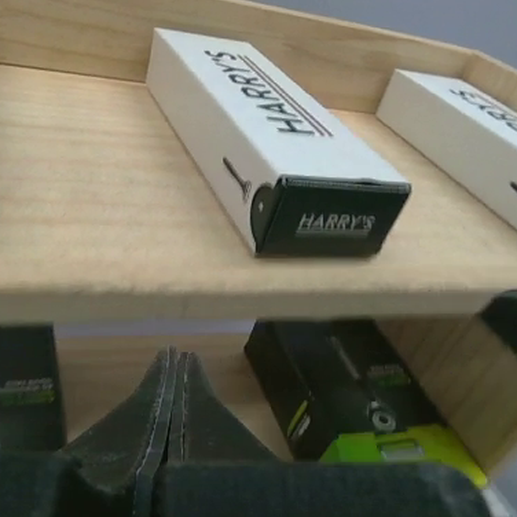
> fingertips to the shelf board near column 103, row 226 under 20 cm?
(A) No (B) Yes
B
